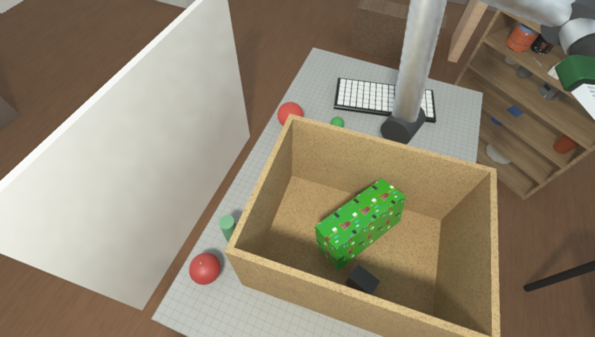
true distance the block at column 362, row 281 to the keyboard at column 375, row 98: 56 centimeters
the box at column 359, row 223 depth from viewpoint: 60 centimeters
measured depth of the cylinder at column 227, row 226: 64 centimeters
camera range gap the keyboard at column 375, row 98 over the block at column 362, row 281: 33 centimeters
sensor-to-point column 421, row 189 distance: 67 centimeters
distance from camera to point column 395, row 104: 66 centimeters
